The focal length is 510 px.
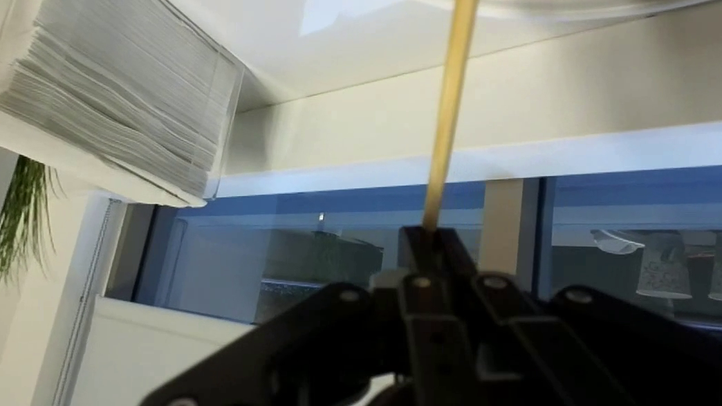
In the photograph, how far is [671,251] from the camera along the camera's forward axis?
38.51 inches

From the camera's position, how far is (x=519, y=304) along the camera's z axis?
0.393ft

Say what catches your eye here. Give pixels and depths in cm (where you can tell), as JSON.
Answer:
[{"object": "napkin holder", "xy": [117, 73], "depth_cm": 46.8}, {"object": "stirrer", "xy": [452, 94]}]

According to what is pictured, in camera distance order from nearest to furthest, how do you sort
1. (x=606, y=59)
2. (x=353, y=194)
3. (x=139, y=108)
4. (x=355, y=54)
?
(x=606, y=59) → (x=139, y=108) → (x=355, y=54) → (x=353, y=194)

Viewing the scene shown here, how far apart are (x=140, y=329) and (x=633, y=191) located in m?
0.851

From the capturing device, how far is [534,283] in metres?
0.603

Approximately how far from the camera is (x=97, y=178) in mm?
510

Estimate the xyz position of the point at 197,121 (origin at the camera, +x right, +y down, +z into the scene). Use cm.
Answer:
(-18.6, -9.3, 56.8)

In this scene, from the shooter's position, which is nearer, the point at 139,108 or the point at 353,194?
the point at 139,108

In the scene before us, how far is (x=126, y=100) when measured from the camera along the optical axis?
18.93 inches

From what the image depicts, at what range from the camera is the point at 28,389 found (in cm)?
102.7

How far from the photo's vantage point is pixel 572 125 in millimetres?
459

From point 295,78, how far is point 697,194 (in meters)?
0.481

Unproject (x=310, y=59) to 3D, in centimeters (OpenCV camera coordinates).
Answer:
(-6.0, -16.6, 58.8)

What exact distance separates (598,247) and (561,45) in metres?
0.754

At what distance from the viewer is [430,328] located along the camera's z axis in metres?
0.100

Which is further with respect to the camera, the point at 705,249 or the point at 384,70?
the point at 705,249

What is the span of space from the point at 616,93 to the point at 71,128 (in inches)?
18.41
